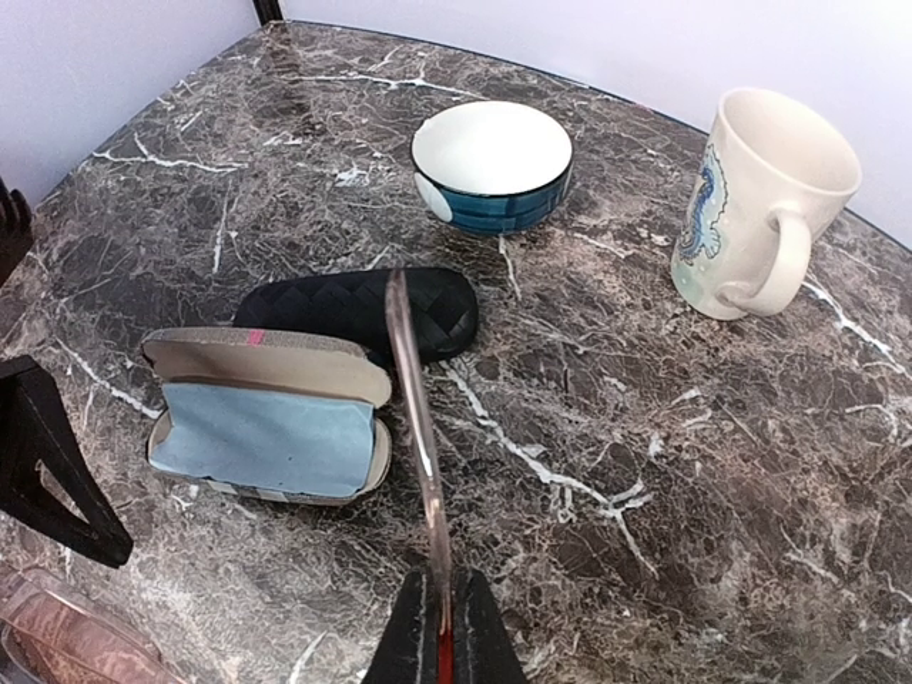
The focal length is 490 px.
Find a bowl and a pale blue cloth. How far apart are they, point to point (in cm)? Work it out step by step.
Bowl: at (492, 163), depth ≈ 33.8 cm
Pale blue cloth: at (248, 438), depth ≈ 27.8 cm
Difference in the image plane ≈ 24.3 cm
Depth difference = 33.8 - 27.8 = 6.0 cm
Total distance = √(difference in the image plane² + depth difference²) = √(24.3² + 6.0²) = 25.0 cm
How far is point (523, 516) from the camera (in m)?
0.259
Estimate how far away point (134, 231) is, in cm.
40.5
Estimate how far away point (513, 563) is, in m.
0.246
